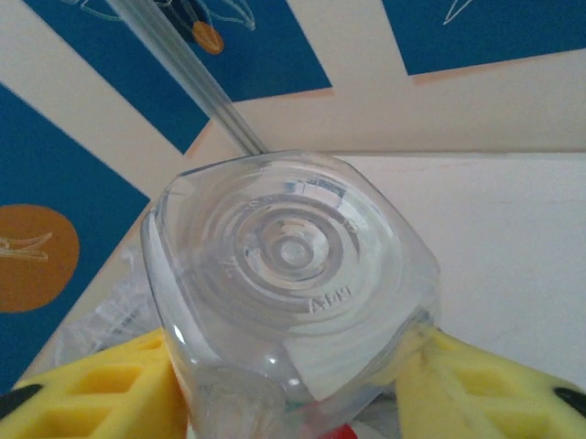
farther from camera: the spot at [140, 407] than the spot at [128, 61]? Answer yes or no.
No.
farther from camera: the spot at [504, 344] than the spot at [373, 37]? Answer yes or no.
No.
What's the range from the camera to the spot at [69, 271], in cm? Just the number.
57.7
